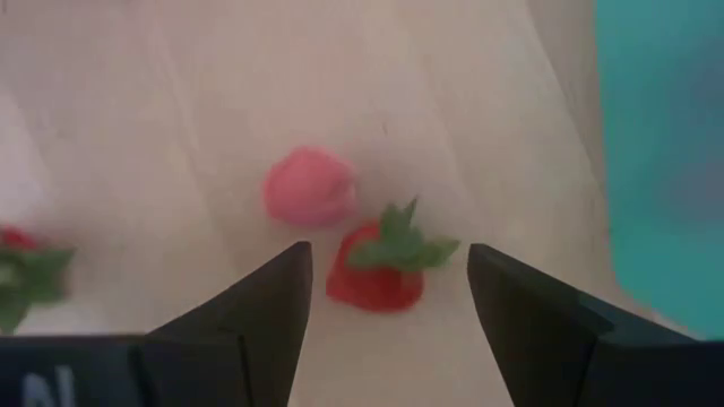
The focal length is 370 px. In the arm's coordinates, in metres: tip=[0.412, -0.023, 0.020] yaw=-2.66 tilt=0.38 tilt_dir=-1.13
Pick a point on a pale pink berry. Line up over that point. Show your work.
Pale pink berry: pixel (308, 187)
Spot straight below the gripper: (391, 256)
Gap right in the image ≈ -0.027 m
Gap up in the image ≈ 0.022 m
Image right, in the arm's axes = (cos(yaw), sin(yaw)) = (cos(-2.66), sin(-2.66)) = (-0.886, -0.463)
Image up, in the arm's axes = (-sin(yaw), cos(yaw)) = (0.463, -0.886)
Move = gap right × image right + gap up × image up = -0.027 × (-0.886, -0.463) + 0.022 × (0.463, -0.886) = (0.034, -0.007) m
Target = tip + move = (0.412, -0.023) + (0.034, -0.007) = (0.446, -0.030) m
Distance to move = √(0.034² + (-0.007)²) = 0.035 m
Lined up already (within 0.02 m)? 0.035 ≥ 0.02, so no
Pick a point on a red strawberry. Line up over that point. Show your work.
Red strawberry: pixel (379, 266)
Spot straight below the gripper: (391, 256)
Gap right in the image ≈ -0.003 m
Gap up in the image ≈ -0.004 m
Image right, in the arm's axes = (cos(yaw), sin(yaw)) = (cos(-2.66), sin(-2.66)) = (-0.886, -0.463)
Image up, in the arm's axes = (-sin(yaw), cos(yaw)) = (0.463, -0.886)
Move = gap right × image right + gap up × image up = -0.003 × (-0.886, -0.463) + (-0.004) × (0.463, -0.886) = (0.001, 0.005) m
Target = tip + move = (0.412, -0.023) + (0.001, 0.005) = (0.413, -0.018) m
Distance to move = √(0.001² + 0.005²) = 0.005 m
Lined up already (within 0.02 m)? 0.005 < 0.02, so yes
